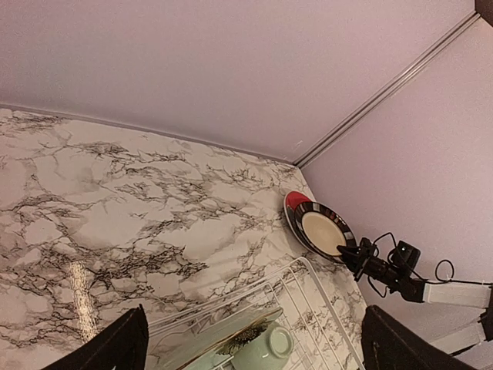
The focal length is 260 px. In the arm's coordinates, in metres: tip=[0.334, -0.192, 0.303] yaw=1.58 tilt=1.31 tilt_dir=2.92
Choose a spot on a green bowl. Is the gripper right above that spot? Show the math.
Green bowl: at (267, 352)
Where the gripper would land: (105, 357)
Error right in the image ≈ 0.211 m
Error up in the image ≈ 0.041 m
Image right, in the arm's axes = (cos(yaw), sin(yaw)) = (cos(1.58), sin(1.58)) = (-0.009, 1.000)
Image up, in the arm's axes = (-sin(yaw), cos(yaw)) = (-1.000, -0.009)
Move = error right × image right + error up × image up = 0.211 × (-0.009, 1.000) + 0.041 × (-1.000, -0.009) = (-0.043, 0.211) m
Goal = tip + move = (0.334, -0.192) + (-0.043, 0.211) = (0.291, 0.019) m
Distance to move = √((-0.043)² + 0.211²) = 0.215 m
Lined up (within 0.02 m)? 0.215 ≥ 0.02, so no
